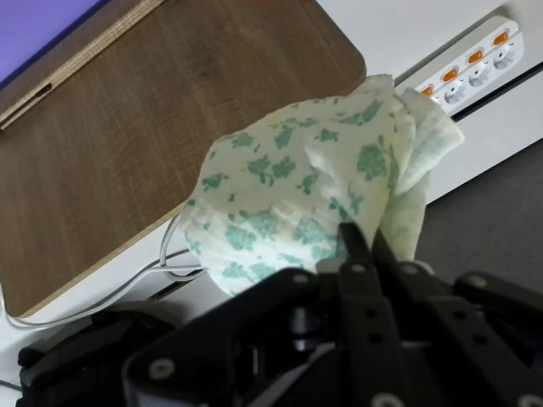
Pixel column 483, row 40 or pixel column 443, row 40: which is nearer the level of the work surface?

Pixel column 443, row 40.

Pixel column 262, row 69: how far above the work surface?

185 millimetres.

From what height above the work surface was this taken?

533 millimetres.

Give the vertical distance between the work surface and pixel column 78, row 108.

82 millimetres.

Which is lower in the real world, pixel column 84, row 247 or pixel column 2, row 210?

Pixel column 2, row 210.

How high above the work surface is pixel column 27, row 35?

0 millimetres.

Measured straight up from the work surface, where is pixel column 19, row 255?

189 millimetres.

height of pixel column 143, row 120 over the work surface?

149 millimetres.

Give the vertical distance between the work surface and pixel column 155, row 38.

71 millimetres.

